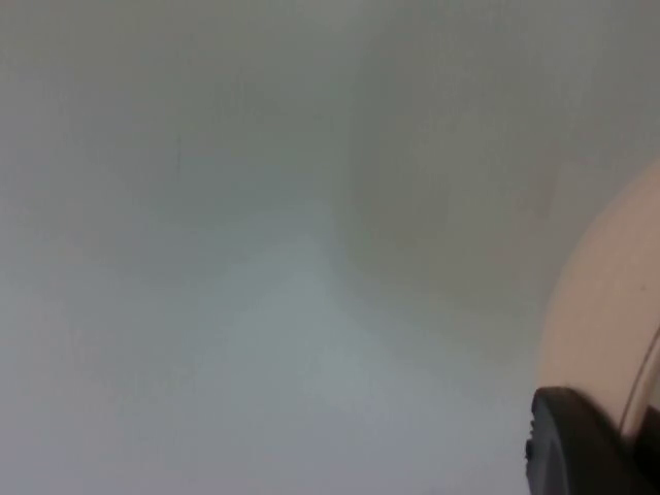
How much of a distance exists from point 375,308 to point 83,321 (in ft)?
0.291

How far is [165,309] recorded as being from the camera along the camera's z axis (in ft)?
0.619

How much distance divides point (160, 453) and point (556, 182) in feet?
0.502

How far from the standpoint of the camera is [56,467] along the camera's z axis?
0.633 feet

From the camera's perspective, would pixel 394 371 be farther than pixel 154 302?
Yes

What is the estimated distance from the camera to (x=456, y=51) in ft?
0.616

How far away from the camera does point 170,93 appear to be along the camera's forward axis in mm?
173

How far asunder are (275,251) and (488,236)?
7.0cm

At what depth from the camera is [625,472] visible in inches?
3.41

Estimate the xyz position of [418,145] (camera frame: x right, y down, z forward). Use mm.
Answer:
(25, -34, 191)

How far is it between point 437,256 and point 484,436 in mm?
73

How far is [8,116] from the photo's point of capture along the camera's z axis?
6.48 inches

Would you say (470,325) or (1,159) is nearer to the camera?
(1,159)

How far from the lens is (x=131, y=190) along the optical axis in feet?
0.581

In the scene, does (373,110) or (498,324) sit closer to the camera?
(373,110)

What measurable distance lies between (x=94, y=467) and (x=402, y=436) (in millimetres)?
101

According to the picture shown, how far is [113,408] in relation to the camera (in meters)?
0.193

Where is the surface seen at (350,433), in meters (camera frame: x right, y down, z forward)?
(0.005, 0.060, 0.216)

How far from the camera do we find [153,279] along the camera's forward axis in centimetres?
18.5

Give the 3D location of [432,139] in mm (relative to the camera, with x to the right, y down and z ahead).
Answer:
(30, -36, 191)

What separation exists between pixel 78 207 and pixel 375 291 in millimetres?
92
